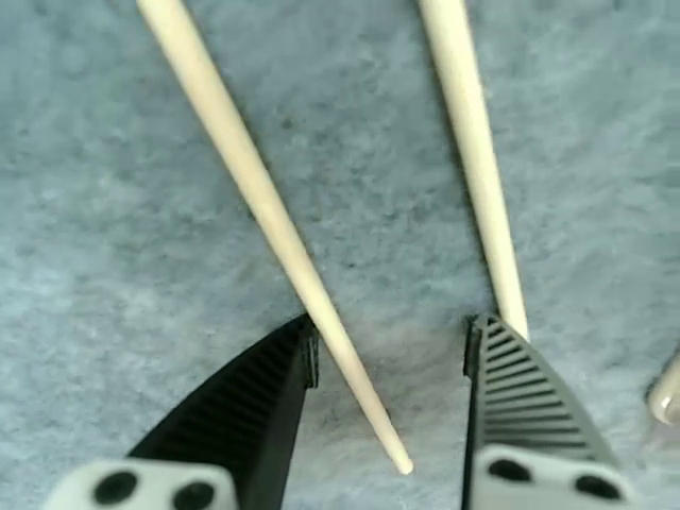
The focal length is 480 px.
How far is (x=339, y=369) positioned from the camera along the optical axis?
0.127m

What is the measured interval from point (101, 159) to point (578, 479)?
9.0 centimetres

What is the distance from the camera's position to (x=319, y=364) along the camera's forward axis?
125 millimetres

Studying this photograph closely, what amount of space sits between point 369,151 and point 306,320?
0.155 feet

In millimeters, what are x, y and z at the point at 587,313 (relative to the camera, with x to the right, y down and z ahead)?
(58, 14, 112)

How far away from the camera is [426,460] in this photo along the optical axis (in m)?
0.170

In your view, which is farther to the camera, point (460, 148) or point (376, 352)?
point (376, 352)

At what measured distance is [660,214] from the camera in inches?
3.58

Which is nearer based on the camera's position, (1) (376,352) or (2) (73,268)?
(2) (73,268)

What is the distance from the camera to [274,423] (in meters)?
0.093

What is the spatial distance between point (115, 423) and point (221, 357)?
52mm

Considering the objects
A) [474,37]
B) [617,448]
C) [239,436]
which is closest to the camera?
[474,37]

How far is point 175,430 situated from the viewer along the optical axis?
85mm

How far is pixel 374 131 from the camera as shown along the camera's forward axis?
3.00 inches

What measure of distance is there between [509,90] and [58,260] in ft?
0.290

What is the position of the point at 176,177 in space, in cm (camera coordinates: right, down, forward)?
(-2.8, -1.3, 8.2)

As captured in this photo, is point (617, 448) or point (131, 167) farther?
point (617, 448)

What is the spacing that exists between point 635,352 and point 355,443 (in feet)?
0.286

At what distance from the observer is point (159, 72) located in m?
0.069

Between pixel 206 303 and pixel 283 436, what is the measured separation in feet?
0.108

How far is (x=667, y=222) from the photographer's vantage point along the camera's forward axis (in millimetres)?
93

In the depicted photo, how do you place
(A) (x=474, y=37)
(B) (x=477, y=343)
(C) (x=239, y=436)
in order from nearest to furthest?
1. (A) (x=474, y=37)
2. (C) (x=239, y=436)
3. (B) (x=477, y=343)

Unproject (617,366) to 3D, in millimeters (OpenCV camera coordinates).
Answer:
(75, 30, 129)
